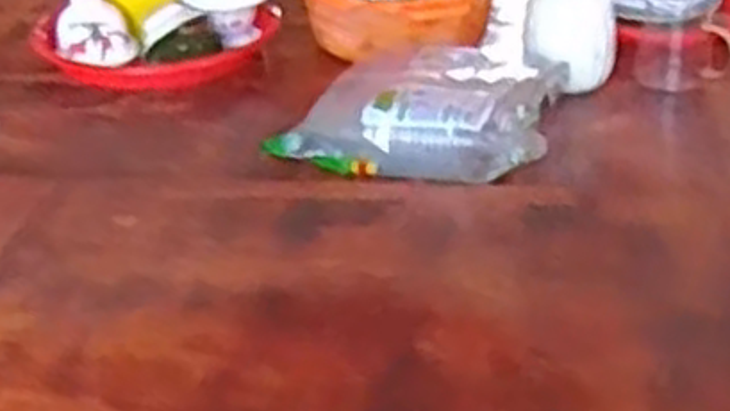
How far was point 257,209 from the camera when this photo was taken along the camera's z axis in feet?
3.280

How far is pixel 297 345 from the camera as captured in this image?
0.824 m

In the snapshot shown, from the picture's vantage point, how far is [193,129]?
1152 millimetres

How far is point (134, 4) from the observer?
1308 mm

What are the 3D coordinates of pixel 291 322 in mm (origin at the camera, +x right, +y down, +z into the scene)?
(-50, 81, 847)

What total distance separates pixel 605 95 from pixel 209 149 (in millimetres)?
378

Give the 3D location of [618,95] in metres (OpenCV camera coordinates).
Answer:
(0.243, -0.104, 1.175)

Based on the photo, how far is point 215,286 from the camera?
901 millimetres

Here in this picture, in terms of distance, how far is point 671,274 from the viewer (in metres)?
0.877

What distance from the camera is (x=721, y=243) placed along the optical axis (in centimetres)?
91.5

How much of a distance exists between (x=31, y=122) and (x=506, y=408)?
2.062 feet

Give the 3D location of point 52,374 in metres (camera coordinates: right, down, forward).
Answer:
(-0.200, 0.109, 0.797)

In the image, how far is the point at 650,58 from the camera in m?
1.211

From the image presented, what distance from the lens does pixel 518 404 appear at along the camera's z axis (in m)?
0.751
